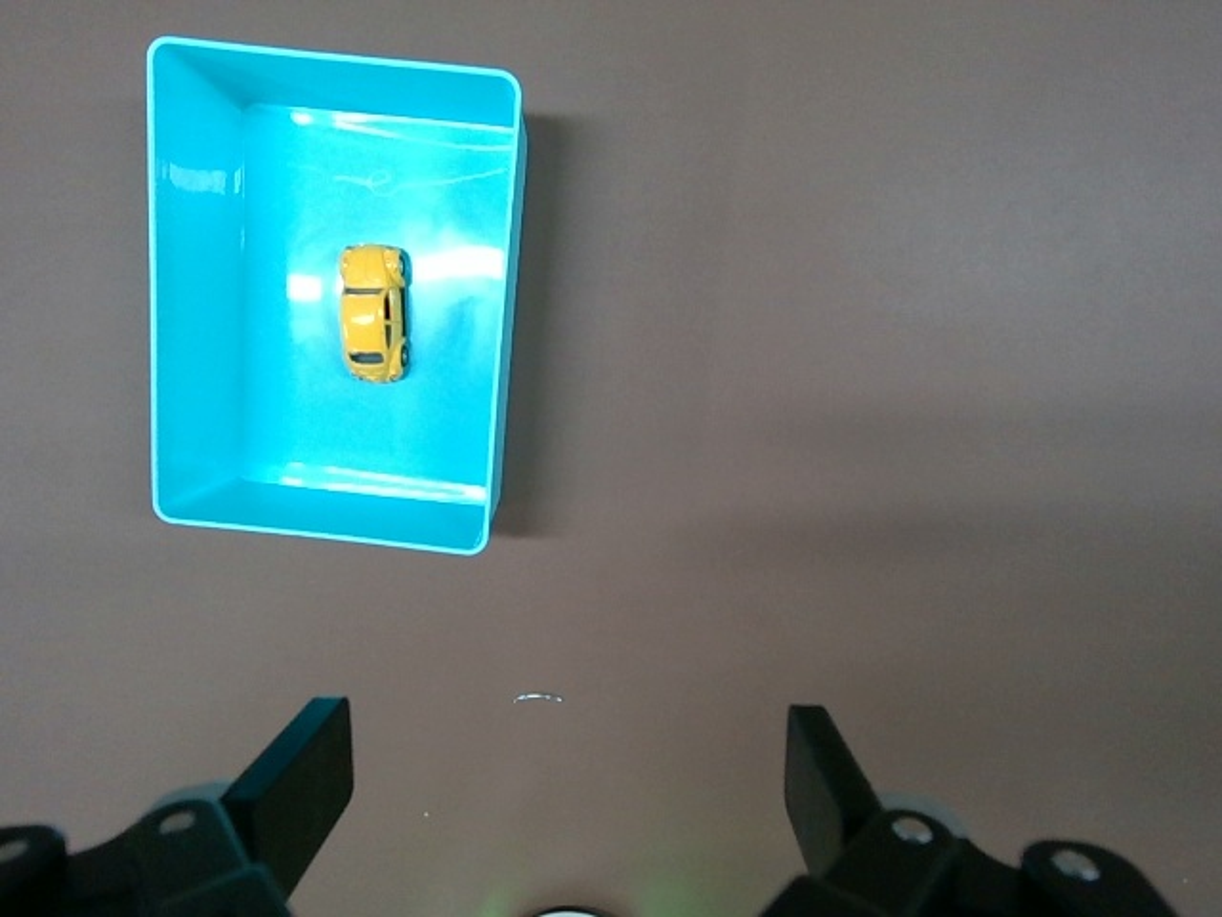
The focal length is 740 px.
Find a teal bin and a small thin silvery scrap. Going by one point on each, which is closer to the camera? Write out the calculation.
Teal bin: pixel (193, 308), depth ≈ 53.7 cm
Small thin silvery scrap: pixel (537, 696), depth ≈ 65.4 cm
Compare the depths: 53.7 < 65.4
Closer: teal bin
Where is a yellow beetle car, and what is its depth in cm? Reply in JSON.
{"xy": [373, 314], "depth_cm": 55.8}
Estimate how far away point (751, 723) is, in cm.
65.5
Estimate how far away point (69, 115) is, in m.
0.570
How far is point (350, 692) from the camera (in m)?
0.656
